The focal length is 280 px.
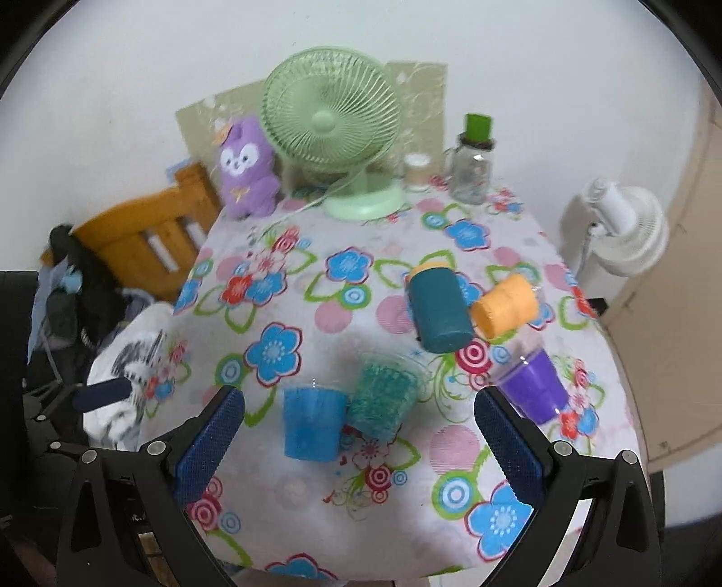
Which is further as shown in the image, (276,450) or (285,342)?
(285,342)

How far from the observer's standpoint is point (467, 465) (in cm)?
24.7

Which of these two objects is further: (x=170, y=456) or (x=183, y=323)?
(x=183, y=323)

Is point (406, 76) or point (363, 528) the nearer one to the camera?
point (363, 528)

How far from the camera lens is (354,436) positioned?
28.3 cm

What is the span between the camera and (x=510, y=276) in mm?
318

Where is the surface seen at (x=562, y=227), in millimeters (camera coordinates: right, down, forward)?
(680, -270, 717)

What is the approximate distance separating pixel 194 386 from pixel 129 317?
70.7 cm

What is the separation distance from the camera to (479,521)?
205 millimetres

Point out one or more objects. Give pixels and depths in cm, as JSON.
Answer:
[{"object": "teal cup", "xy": [382, 402], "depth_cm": 24.9}, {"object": "blue cup", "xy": [312, 422], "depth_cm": 24.2}]

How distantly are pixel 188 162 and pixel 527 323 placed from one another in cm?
77.9

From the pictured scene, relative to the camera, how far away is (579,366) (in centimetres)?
28.8

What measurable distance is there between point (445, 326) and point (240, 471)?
0.956 feet

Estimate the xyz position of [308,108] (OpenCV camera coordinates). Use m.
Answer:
(-0.069, -0.274, 0.303)

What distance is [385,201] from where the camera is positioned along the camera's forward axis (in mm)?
513

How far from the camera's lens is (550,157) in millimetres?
533

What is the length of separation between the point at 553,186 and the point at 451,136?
1.182 ft

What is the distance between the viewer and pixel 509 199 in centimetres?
52.6
